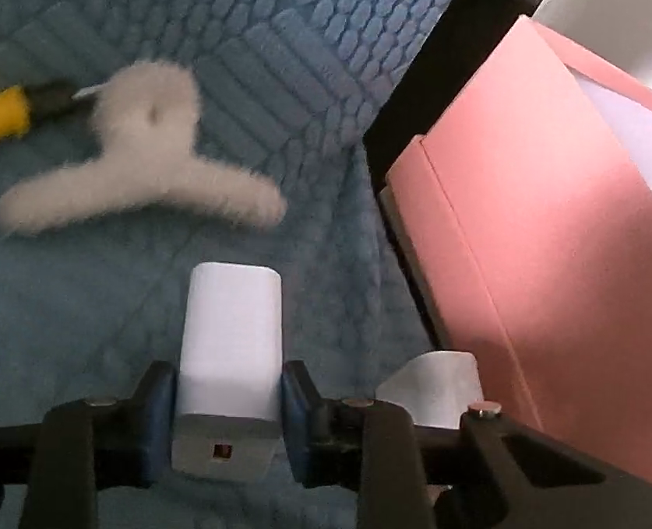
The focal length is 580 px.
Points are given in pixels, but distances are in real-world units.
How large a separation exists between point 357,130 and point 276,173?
0.164ft

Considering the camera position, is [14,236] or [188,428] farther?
[14,236]

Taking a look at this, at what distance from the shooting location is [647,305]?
0.200m

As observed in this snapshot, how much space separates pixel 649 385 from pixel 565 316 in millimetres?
49

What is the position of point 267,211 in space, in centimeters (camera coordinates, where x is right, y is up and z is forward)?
(-2.4, 2.2, 24.6)

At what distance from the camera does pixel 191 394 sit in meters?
0.137

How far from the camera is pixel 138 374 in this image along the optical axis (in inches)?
7.68

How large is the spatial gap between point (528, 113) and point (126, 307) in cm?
19.1

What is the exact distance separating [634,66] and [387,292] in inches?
19.71

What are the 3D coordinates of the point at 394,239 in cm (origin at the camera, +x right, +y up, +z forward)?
(3.8, 1.3, 32.1)

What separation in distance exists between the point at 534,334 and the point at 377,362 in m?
0.070

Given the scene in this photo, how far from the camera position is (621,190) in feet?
0.696

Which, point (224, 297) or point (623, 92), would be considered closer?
point (224, 297)

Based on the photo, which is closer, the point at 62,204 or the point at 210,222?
the point at 62,204

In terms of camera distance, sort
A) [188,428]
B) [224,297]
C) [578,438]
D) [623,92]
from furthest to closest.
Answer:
[623,92], [578,438], [224,297], [188,428]

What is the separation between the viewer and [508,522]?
6.8cm

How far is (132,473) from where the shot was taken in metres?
0.096

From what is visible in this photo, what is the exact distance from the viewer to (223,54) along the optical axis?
23.6 centimetres

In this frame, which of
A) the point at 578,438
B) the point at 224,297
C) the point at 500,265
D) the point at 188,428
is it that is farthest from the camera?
the point at 500,265

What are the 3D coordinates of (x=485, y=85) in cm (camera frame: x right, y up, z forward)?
(8.0, 8.6, 27.5)

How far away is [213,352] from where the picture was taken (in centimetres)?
14.6

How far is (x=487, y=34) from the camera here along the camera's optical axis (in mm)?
283

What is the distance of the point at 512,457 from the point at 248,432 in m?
0.070
